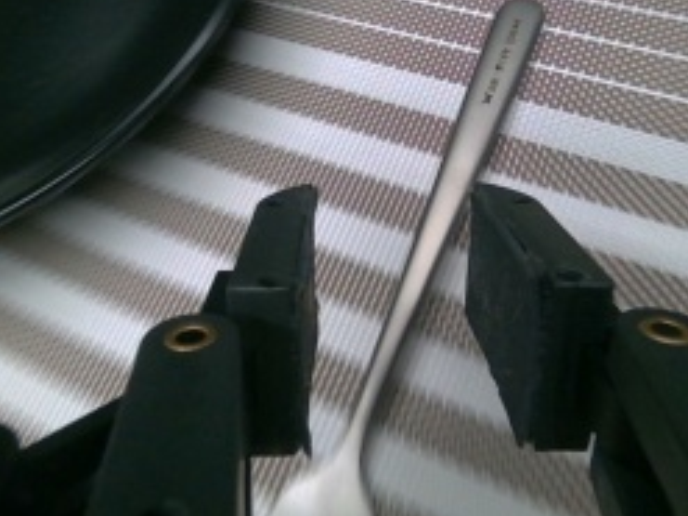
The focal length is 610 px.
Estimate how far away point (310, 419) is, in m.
0.137
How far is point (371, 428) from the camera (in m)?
0.134
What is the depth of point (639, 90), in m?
0.157
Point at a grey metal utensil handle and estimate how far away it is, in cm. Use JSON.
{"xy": [511, 37], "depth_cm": 16.7}
